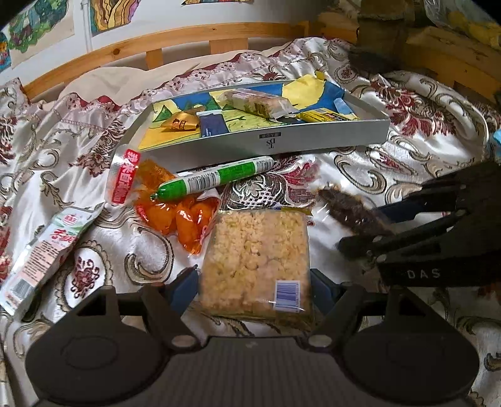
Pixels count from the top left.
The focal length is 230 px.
<question>How broad is the green sausage stick? Answer in a sentence.</question>
<answer>The real width of the green sausage stick is roughly 0.7 inches.</answer>
<question>Estimate the distance from the camera to the green sausage stick. Answer in a sentence.</question>
<answer>Along the camera's viewing axis, the green sausage stick is 8.2 inches out.</answer>
<question>Say the depth of the grey tray. Answer in a sentence.</question>
<answer>In camera coordinates, the grey tray has a depth of 9.5 inches.</answer>
